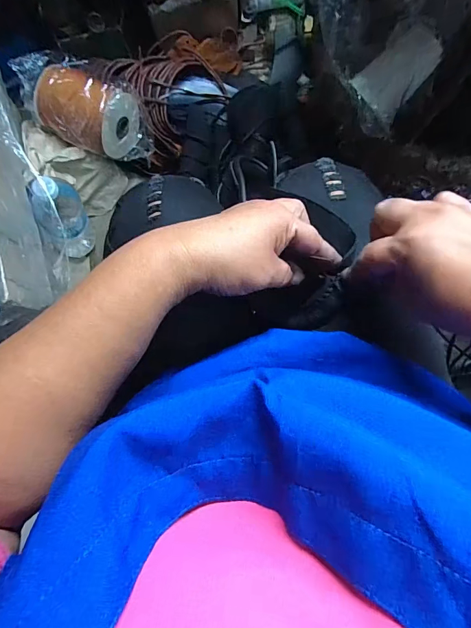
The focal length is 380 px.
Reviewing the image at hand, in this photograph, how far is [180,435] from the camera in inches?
6.23

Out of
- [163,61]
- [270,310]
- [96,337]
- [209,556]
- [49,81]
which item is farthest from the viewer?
[163,61]

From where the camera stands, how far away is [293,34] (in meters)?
0.761

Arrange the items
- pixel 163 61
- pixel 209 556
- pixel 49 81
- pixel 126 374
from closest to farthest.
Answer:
pixel 209 556, pixel 126 374, pixel 49 81, pixel 163 61

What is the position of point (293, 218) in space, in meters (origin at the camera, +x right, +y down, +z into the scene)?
(0.041, -0.067, 0.268)

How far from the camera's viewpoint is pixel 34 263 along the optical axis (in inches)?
21.38

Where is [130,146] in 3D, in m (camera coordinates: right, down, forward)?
(-0.189, -0.301, 0.688)

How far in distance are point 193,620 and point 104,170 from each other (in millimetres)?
735

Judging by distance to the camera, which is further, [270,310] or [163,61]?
[163,61]

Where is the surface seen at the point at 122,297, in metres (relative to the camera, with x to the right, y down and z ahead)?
(-0.065, -0.009, 0.221)

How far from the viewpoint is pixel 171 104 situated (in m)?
0.726

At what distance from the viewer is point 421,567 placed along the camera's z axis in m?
0.122

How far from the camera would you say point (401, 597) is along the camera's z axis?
0.126 m

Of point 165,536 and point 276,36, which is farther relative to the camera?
point 276,36

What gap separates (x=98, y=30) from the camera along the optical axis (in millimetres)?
684

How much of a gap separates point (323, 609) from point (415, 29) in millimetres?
543

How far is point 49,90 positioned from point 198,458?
0.666 m

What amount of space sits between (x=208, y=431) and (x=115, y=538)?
0.051 metres

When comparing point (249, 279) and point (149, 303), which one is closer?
point (149, 303)

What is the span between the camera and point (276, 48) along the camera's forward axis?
763 millimetres

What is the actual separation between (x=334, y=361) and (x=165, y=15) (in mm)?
758

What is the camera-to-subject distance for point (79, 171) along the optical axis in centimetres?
70.2
